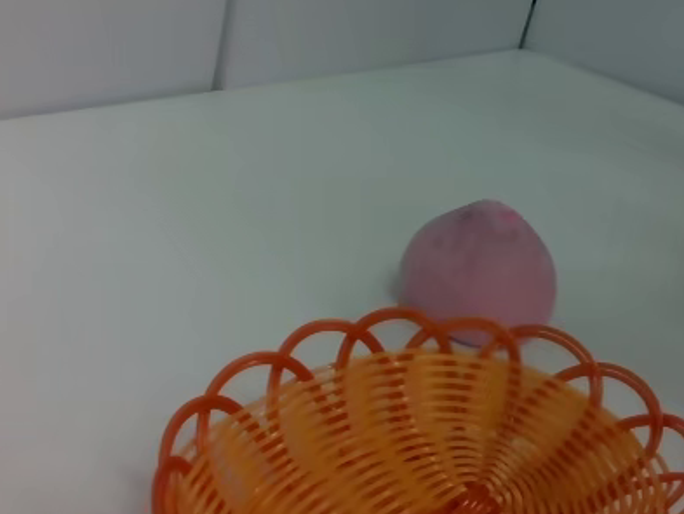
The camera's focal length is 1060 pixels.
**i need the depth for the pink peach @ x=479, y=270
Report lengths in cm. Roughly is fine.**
41 centimeters

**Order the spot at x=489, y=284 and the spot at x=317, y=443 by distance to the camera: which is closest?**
The spot at x=317, y=443

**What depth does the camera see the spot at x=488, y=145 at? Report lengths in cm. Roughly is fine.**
66 centimeters

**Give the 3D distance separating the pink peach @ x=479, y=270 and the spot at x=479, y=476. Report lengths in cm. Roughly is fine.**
10 centimeters

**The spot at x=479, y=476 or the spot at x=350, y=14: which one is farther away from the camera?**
The spot at x=350, y=14

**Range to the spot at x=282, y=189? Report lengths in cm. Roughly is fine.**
53 centimeters

